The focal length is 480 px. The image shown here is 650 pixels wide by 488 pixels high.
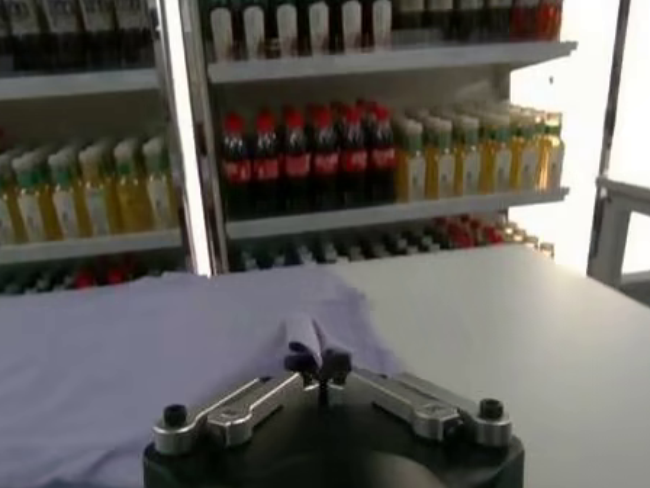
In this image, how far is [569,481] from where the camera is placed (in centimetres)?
29.3

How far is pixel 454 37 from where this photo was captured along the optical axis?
1.184 m

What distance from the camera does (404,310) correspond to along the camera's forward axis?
520 millimetres

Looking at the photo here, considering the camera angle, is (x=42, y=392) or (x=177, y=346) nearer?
(x=42, y=392)

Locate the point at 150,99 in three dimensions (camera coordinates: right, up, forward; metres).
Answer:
(-0.507, 0.417, 1.380)

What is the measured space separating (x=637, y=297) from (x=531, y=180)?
4.350 ft

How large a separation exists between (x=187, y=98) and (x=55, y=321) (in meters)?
0.579

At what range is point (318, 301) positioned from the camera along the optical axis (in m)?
0.543

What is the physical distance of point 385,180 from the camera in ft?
3.957

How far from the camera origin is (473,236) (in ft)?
4.324

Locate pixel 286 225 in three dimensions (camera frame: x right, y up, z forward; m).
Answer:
(-0.095, 0.043, 1.168)

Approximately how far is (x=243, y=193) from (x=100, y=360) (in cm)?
74.2

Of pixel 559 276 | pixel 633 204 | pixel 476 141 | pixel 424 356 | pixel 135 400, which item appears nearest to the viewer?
pixel 135 400

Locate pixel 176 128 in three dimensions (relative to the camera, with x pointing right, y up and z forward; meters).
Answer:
(-0.303, 0.233, 0.969)

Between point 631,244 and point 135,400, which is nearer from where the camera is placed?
point 135,400

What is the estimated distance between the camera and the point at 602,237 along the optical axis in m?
1.143

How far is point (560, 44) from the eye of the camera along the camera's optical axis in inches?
46.89

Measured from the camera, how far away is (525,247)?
2.234ft

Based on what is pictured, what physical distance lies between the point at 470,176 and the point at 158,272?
0.850 m

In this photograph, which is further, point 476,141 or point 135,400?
point 476,141

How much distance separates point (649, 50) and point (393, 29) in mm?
1245

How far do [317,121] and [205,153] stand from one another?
28.1 centimetres

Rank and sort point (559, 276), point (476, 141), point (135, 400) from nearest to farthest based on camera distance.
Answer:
point (135, 400) < point (559, 276) < point (476, 141)
